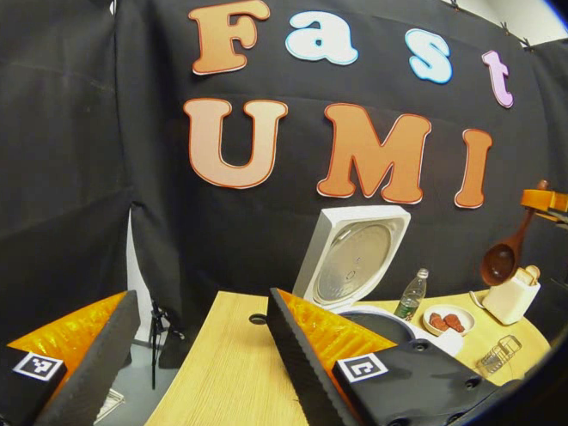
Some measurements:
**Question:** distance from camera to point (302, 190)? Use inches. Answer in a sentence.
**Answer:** Point (302, 190) sits 33.8 inches from the camera.

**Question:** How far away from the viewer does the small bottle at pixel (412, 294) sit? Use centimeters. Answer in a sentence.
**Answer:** Relative to the camera, the small bottle at pixel (412, 294) sits at a depth of 66.4 centimeters.

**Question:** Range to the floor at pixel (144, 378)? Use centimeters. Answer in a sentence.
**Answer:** From where the picture was taken, the floor at pixel (144, 378) is about 104.5 centimeters away.

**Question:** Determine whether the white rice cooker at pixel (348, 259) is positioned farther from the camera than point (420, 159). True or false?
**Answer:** false

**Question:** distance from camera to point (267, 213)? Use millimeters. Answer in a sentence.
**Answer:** Point (267, 213) sits 893 millimeters from the camera.

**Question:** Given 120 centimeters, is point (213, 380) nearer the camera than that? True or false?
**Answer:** true

